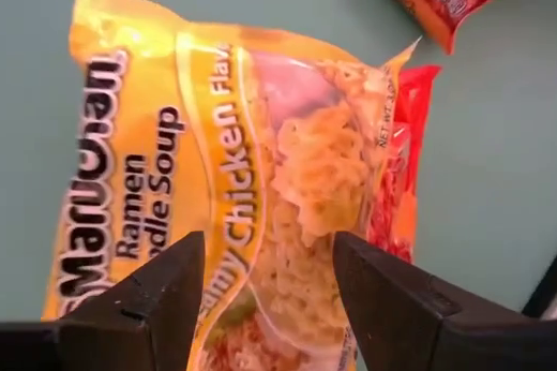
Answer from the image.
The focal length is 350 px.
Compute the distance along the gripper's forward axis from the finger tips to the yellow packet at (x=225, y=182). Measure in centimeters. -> That'd be 0.9 centimeters.
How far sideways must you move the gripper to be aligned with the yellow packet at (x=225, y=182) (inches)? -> About 0.7 inches left, I think.
